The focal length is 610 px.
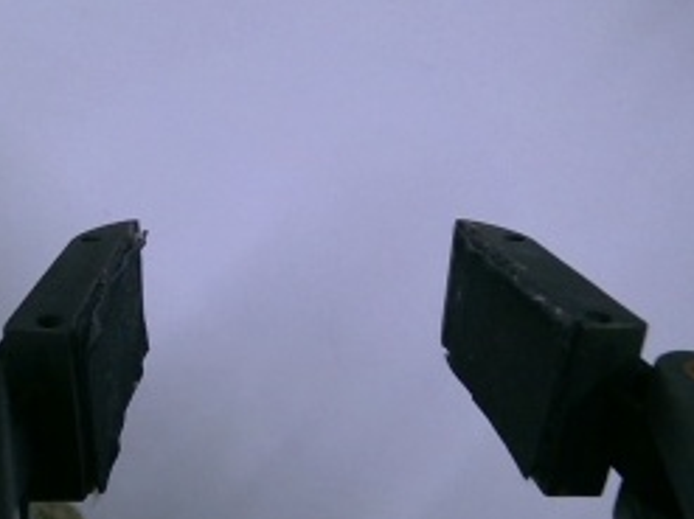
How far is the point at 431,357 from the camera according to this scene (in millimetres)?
228

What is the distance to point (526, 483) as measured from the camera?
208 millimetres

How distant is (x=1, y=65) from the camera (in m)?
0.288

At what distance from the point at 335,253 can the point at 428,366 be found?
0.057 m

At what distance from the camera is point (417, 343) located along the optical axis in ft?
0.755

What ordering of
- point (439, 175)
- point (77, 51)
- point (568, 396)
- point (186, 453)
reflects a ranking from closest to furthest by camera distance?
point (568, 396)
point (186, 453)
point (439, 175)
point (77, 51)

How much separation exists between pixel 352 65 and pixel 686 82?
0.511 ft

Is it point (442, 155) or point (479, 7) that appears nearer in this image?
point (442, 155)

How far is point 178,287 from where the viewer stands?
23.3cm

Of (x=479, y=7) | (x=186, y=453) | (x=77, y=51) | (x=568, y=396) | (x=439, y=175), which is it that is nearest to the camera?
(x=568, y=396)

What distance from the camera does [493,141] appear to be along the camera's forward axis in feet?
0.929

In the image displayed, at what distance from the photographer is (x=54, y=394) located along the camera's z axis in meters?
0.071

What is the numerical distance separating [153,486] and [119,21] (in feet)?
0.786

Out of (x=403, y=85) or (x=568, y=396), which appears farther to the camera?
(x=403, y=85)

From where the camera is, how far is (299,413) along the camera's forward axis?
0.212 meters

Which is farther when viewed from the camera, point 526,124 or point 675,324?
point 526,124

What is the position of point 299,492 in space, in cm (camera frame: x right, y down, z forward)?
(-1.6, 7.7, 19.9)

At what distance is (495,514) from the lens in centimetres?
20.2

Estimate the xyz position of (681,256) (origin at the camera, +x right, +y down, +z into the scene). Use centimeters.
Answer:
(12.9, -0.1, 25.9)

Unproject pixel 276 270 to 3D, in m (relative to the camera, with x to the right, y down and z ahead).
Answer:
(-0.028, 0.004, 0.241)

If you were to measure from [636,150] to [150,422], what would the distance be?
23.4cm

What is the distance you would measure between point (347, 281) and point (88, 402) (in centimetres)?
17.1

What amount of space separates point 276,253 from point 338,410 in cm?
6.8
